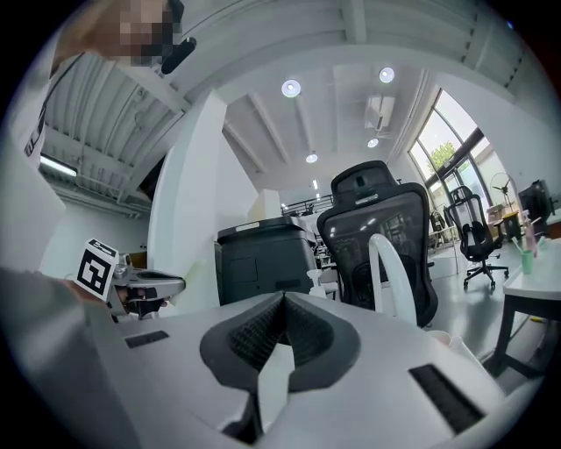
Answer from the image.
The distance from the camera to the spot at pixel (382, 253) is 11.2 centimetres.
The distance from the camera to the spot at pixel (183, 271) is 47.5 centimetres.
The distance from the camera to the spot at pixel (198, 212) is 62.0 centimetres.
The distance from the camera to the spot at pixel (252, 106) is 370.1 centimetres.
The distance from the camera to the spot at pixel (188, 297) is 45.7 centimetres.
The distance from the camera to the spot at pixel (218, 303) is 60.6 centimetres.
